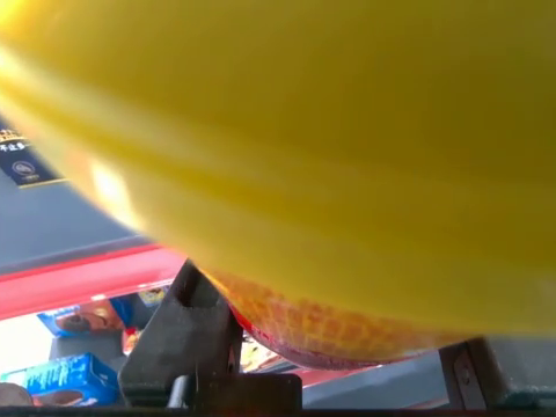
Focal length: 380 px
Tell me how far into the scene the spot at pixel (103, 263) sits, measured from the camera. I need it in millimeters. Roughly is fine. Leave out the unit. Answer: 328
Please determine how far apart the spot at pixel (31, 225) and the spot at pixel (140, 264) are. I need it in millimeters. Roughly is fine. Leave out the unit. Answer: 102
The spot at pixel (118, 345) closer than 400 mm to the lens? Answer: nope
